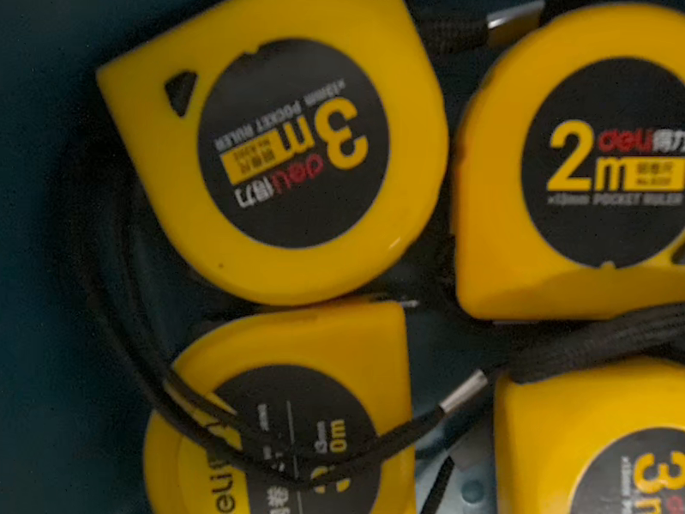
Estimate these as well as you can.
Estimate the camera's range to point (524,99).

About 10.2 centimetres

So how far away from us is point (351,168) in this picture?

About 10.2 centimetres

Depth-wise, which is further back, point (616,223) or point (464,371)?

Point (464,371)

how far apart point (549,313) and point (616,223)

About 1.9 centimetres

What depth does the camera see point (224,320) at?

About 11.3 centimetres

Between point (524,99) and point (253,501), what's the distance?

About 8.5 centimetres

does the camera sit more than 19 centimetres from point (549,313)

No

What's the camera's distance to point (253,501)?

About 10.8 centimetres

